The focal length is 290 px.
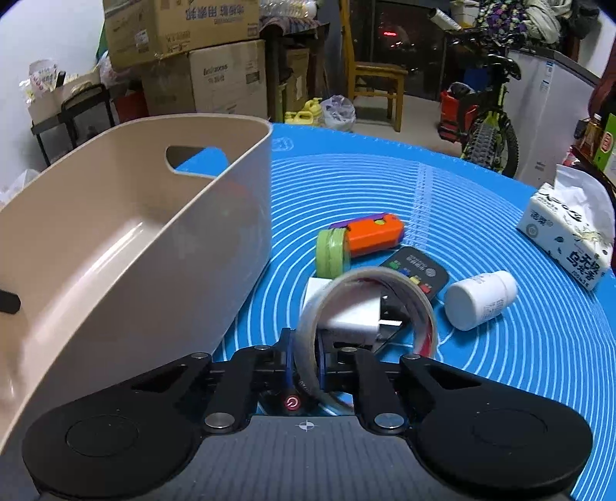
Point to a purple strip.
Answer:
(339, 224)

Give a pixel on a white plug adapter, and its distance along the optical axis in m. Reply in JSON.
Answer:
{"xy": [352, 313], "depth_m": 0.163}

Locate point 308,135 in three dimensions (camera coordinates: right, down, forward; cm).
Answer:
(0.2, -23.2, 45.5)

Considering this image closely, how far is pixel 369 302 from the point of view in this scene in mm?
166

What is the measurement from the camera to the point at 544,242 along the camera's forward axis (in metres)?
0.258

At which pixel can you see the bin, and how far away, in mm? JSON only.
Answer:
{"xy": [127, 246], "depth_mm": 266}

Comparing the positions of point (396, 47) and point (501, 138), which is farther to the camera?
point (396, 47)

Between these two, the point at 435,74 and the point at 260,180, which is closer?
the point at 260,180

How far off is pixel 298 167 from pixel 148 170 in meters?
0.197

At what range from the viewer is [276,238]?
0.899 feet

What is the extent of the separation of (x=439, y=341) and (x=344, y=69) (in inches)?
78.72

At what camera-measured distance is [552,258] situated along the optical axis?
0.841ft

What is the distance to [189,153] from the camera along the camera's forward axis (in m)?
0.833

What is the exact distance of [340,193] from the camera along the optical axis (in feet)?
1.081

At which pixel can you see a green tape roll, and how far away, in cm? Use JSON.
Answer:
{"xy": [330, 252], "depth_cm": 19.7}

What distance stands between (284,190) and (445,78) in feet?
9.710

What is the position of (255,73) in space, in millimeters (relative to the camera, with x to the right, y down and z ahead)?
(-187, -717, 855)

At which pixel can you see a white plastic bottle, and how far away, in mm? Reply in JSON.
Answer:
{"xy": [479, 301], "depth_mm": 177}

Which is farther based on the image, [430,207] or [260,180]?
[430,207]

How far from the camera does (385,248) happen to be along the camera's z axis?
0.256 metres

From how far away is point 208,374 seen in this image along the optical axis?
8.2 cm

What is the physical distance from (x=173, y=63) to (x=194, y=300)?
83.3 cm
